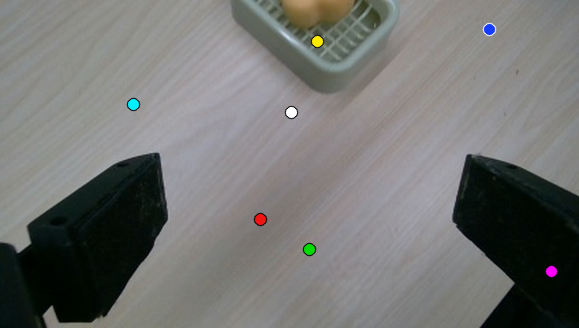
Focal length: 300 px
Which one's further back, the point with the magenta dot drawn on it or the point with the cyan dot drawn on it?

The point with the cyan dot drawn on it is farther.

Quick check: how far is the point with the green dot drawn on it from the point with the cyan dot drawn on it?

Roughly 7.1 inches in a straight line.

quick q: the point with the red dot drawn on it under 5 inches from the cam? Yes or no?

No

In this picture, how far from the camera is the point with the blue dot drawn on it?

It's 10.2 inches away.

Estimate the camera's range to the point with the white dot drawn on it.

Estimated at 9.4 inches.

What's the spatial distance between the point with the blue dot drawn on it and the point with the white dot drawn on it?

That's roughly 7.6 inches.

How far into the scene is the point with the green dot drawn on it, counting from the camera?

It's about 8.6 inches away.

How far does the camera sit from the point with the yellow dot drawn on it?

9.2 inches from the camera.

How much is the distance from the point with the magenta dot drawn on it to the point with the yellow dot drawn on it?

About 8.3 inches, straight-line.

